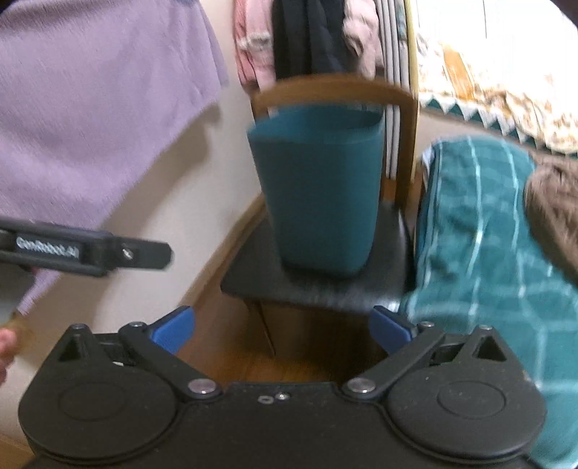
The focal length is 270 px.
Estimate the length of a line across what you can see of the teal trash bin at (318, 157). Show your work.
Actual size ≈ 20.0 cm
Opposite edges: (262, 188), (379, 192)
Size in pixels = √((379 - 262)² + (192 - 188)²) = 117 px
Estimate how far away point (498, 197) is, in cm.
40.9
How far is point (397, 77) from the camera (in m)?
1.113
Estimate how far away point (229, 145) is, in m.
1.180
